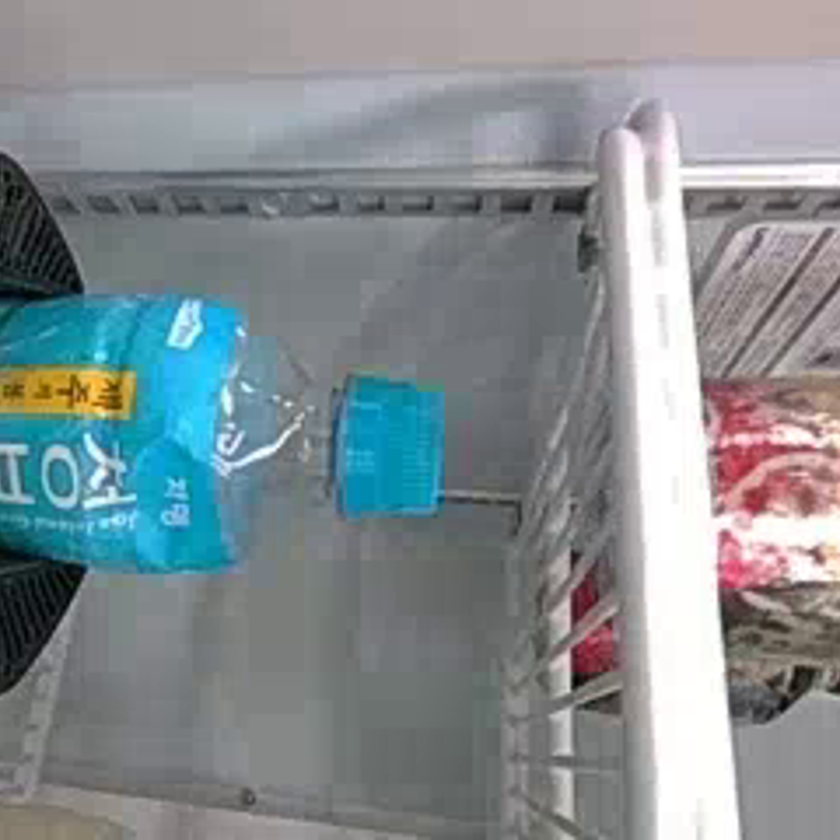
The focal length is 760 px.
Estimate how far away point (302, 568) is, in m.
0.488
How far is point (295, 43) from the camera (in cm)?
17.8
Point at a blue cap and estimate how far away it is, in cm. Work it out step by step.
Pixel: (390, 446)
Edges: (386, 379), (386, 512)
Size in pixels = 512 - 379 = 133 px
Actual size ≈ 3.1 cm
Distance from the camera = focal length × actual size / size in pixels = 760 × 3.1 / 133 = 17.7 cm
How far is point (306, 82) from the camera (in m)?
0.188
